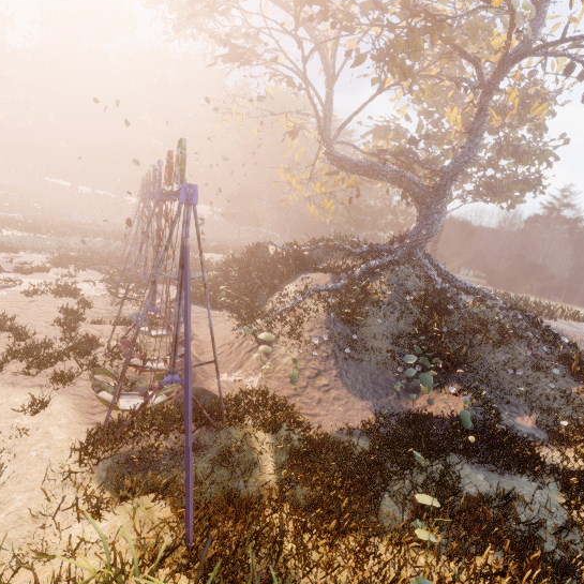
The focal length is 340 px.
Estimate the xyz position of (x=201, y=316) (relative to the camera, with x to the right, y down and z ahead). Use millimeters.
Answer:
(-5124, 1445, 19742)

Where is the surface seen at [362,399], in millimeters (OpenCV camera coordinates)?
(2756, 4167, 13096)

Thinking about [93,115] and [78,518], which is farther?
[93,115]

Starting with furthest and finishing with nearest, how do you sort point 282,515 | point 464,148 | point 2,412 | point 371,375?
point 464,148 → point 371,375 → point 2,412 → point 282,515

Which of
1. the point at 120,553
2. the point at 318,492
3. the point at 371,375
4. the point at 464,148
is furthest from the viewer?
the point at 464,148

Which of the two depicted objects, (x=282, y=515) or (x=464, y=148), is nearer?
(x=282, y=515)

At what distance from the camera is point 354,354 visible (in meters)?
15.0

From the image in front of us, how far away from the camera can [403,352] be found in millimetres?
15130

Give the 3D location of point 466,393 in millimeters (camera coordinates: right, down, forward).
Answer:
(6710, 3919, 12872)

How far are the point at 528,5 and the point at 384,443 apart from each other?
21.3 meters

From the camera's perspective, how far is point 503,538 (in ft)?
21.5

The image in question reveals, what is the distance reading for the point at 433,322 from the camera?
15327 millimetres

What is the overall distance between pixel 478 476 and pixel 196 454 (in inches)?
296

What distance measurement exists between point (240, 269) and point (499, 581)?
62.4ft

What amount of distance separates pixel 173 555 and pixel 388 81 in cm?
2813

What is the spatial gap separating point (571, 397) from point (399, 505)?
9935 millimetres

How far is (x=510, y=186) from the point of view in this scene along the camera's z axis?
127 feet

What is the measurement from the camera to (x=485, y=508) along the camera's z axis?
7.89 meters

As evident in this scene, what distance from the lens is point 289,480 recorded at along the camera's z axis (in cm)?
844

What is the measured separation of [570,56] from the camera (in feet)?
60.7

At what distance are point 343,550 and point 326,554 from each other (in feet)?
1.53

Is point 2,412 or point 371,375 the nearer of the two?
point 2,412

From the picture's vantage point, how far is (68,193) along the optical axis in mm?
77134
